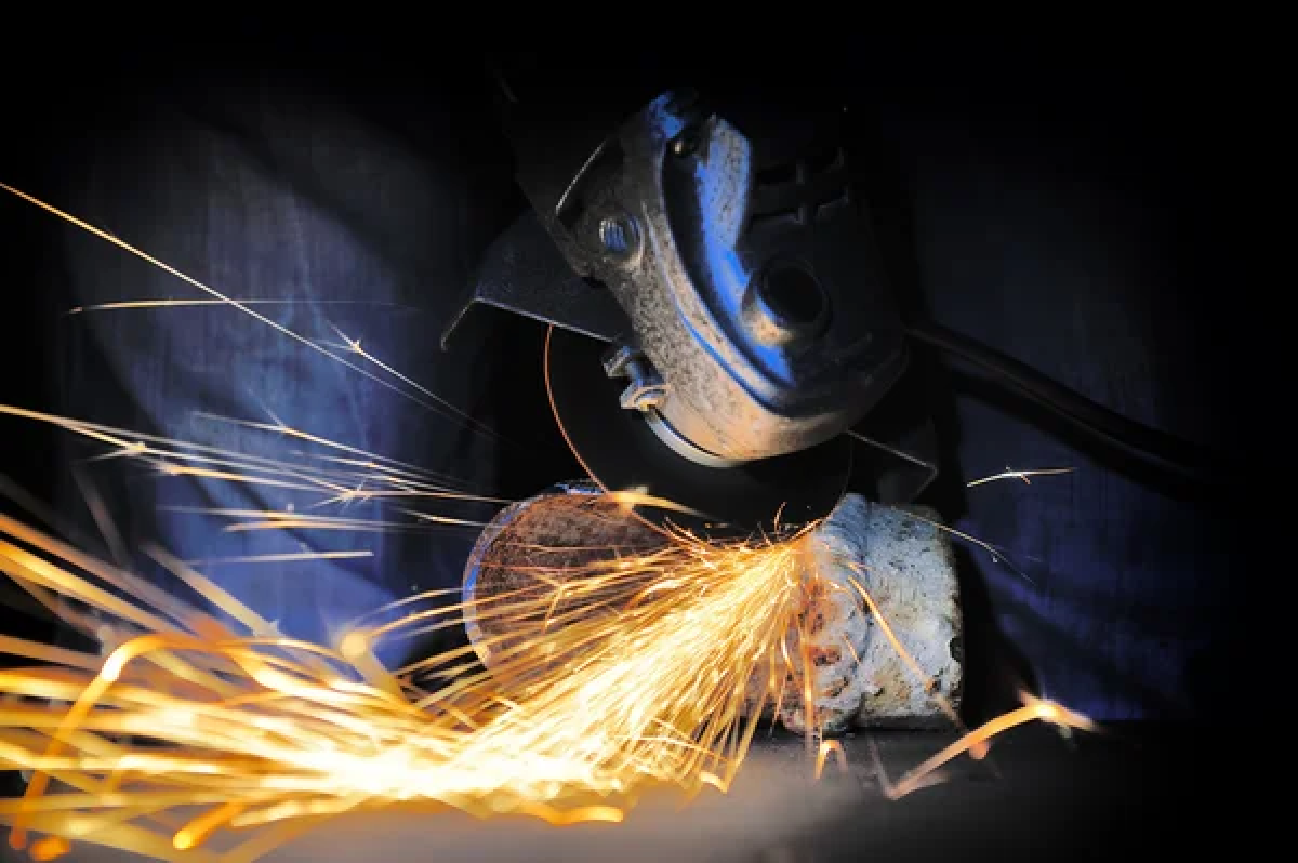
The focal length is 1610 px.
Looking through the camera, the cutting disc is about 599 mm away.
